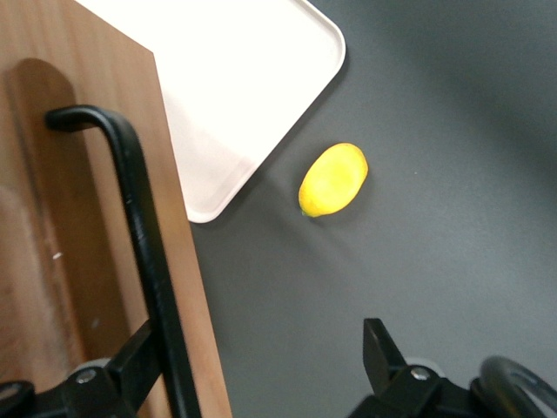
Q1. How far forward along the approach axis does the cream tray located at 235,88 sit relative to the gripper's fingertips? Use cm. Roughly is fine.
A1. 25 cm

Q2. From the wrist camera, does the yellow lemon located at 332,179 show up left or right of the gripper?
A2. Right

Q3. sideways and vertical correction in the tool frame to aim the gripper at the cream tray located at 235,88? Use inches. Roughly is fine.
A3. Left: 2 in, up: 6 in

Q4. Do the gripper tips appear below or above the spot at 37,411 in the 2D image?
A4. Above

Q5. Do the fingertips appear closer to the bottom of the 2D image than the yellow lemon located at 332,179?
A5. Yes

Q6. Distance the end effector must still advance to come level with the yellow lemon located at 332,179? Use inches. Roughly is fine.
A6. 7 in

